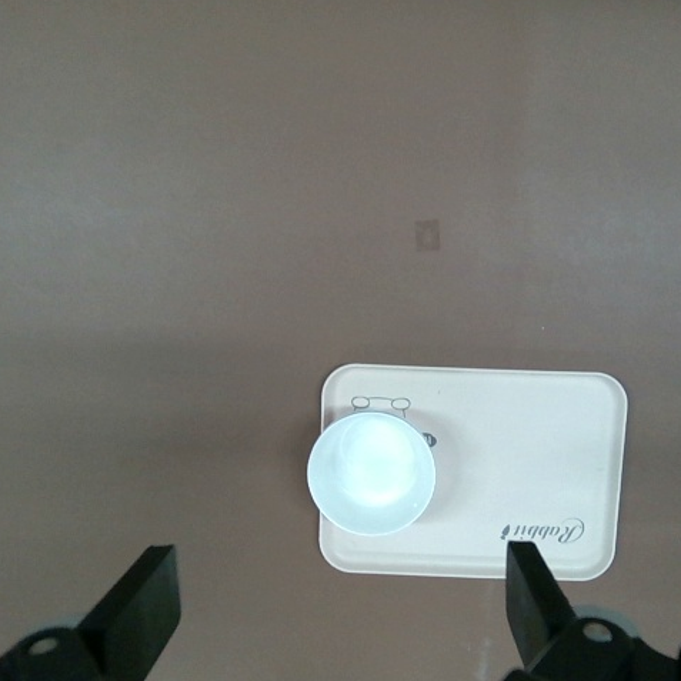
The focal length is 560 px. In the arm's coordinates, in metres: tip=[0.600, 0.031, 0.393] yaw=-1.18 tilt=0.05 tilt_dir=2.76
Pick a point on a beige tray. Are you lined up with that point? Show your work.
Beige tray: pixel (563, 423)
Where the gripper would land: (383, 357)
Offset right in the image ≈ 0.181 m
Offset up in the image ≈ -0.070 m
Image right, in the arm's axes = (cos(yaw), sin(yaw)) = (cos(-1.18), sin(-1.18)) = (0.381, -0.925)
Image up, in the arm's axes = (-sin(yaw), cos(yaw)) = (0.925, 0.381)
Move = offset right · image right + offset up · image up = 0.181 · (0.381, -0.925) + (-0.070) · (0.925, 0.381) = (0.004, -0.194) m
Goal = tip + move = (0.600, 0.031) + (0.004, -0.194) = (0.604, -0.163) m
Distance to move = √(0.004² + (-0.194)²) = 0.194 m
Lined up (within 0.02 m)? 0.194 ≥ 0.02, so no
